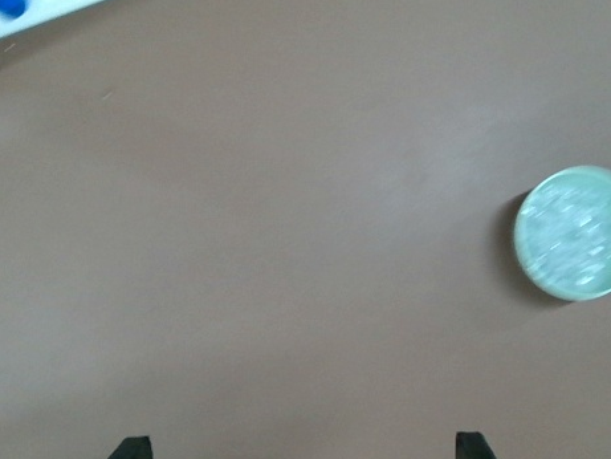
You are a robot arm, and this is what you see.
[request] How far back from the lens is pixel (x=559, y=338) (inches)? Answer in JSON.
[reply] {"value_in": 21.8}
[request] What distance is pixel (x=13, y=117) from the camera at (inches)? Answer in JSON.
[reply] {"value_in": 23.6}
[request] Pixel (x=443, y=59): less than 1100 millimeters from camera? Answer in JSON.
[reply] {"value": true}
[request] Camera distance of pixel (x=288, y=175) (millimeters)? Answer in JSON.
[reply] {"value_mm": 581}
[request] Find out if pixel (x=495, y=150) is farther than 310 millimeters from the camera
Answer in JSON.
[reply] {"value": true}
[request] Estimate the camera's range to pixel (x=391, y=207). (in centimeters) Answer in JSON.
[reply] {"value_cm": 57.3}
